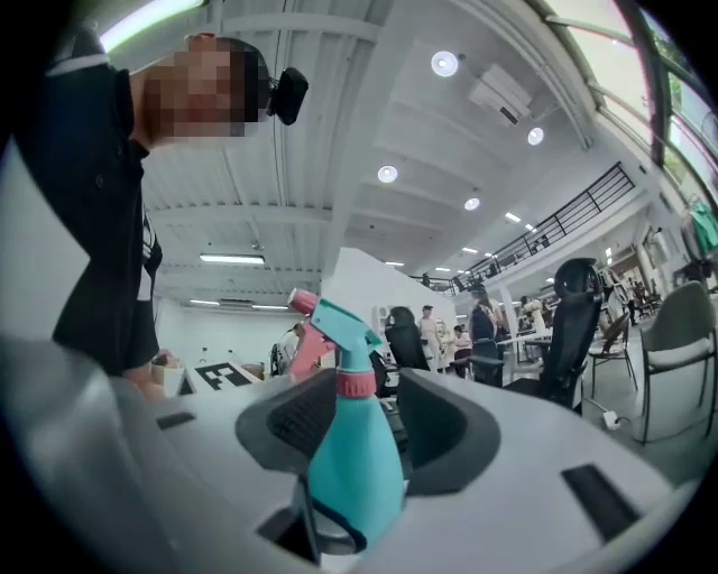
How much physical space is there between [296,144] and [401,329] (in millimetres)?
2003

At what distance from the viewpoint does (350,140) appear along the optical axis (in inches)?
46.93

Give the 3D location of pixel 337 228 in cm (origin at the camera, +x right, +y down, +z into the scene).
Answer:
(-36.0, -76.6, 217.4)

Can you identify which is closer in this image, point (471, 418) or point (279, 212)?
point (471, 418)

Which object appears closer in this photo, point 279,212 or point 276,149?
point 276,149

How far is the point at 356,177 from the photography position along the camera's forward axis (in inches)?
60.08

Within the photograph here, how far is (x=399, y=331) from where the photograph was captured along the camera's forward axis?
1296 mm

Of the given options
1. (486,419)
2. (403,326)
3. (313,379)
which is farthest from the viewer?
(403,326)

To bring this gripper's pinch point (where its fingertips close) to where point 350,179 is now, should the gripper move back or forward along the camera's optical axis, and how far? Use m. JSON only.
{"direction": "forward", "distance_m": 1.441}

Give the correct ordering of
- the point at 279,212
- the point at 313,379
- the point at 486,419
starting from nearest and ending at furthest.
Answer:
the point at 486,419, the point at 313,379, the point at 279,212

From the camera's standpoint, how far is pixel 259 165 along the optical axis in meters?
1.457

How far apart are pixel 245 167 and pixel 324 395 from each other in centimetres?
233.4

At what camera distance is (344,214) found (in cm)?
196.7

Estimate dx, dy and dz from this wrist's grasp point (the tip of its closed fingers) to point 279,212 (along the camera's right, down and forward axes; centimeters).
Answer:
(-109.6, -101.2, 187.8)

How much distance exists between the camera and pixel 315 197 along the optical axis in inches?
77.45

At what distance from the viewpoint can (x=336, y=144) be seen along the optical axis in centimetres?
139.2

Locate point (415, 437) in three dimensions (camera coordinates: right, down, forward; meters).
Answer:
(0.030, 0.088, 0.076)

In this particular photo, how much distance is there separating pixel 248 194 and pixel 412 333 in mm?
2427

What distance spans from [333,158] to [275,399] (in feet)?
6.717

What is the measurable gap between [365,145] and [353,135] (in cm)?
13.2

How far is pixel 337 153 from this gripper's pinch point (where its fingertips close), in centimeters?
200.0

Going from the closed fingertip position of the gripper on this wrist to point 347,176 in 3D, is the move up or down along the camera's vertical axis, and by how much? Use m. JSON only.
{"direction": "up", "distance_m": 1.140}

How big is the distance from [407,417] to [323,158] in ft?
6.810

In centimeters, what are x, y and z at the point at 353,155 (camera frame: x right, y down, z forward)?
(-9.3, -118.4, 131.5)

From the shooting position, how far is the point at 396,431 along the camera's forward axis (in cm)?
138.0

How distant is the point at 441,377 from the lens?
8.4cm

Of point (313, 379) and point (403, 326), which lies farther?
point (403, 326)
